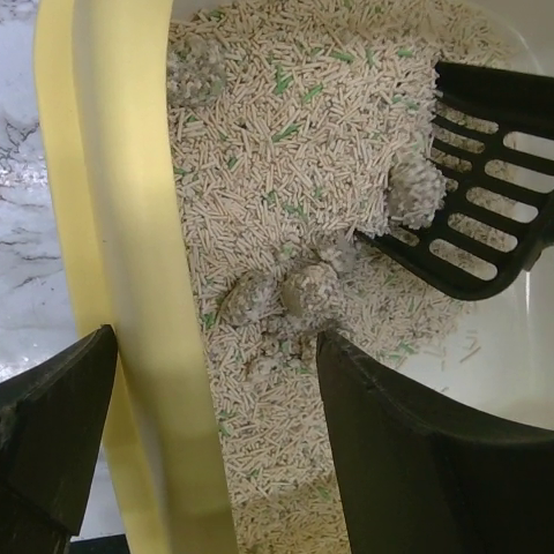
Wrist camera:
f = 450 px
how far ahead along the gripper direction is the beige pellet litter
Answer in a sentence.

The beige pellet litter is 10cm ahead.

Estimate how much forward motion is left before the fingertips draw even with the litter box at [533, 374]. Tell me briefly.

6cm.

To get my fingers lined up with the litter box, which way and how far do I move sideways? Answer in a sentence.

That's 21cm right.

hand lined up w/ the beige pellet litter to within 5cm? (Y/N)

Y.

